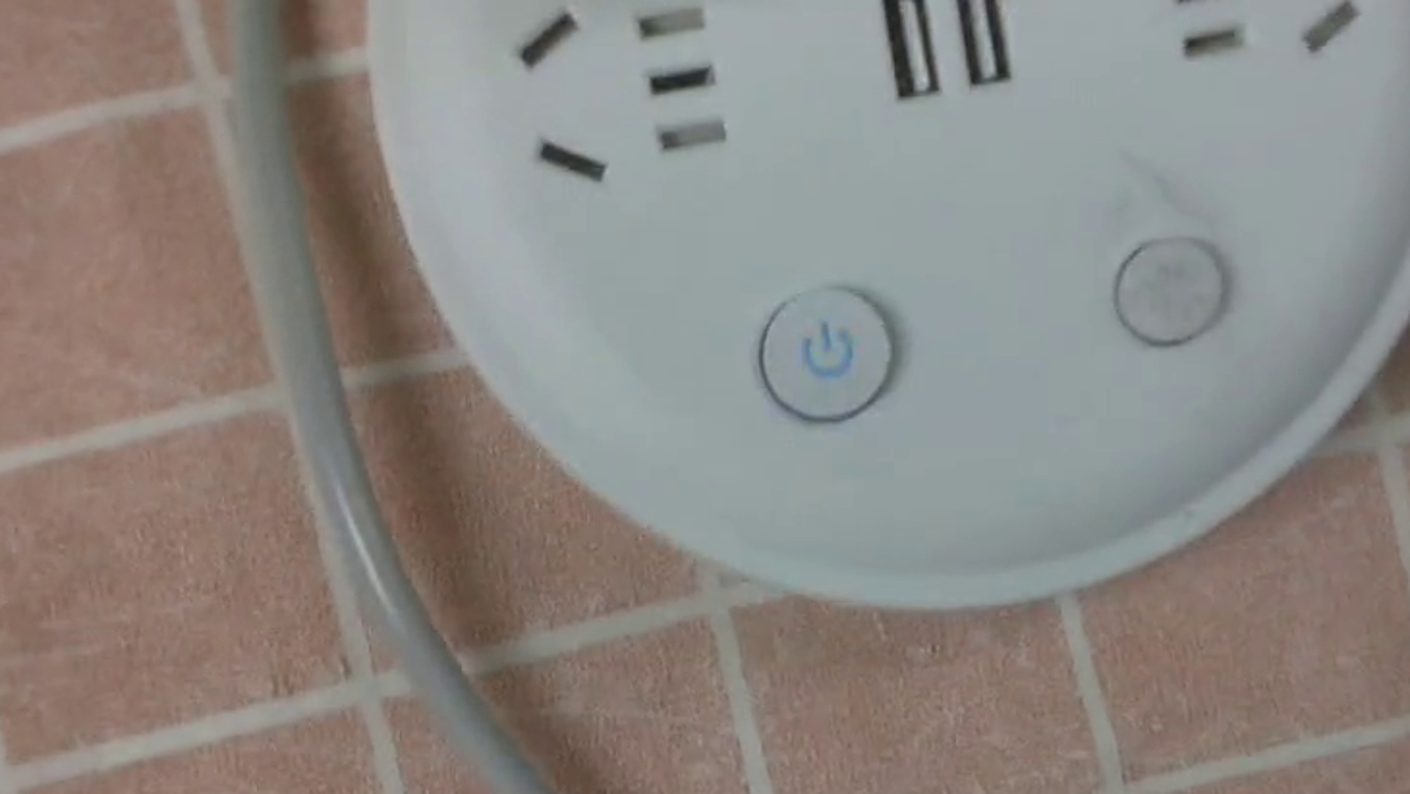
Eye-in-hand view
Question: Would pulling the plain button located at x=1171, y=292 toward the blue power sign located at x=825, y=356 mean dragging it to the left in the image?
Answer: Yes.

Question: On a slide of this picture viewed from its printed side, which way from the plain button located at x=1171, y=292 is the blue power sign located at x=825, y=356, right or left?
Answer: Left.

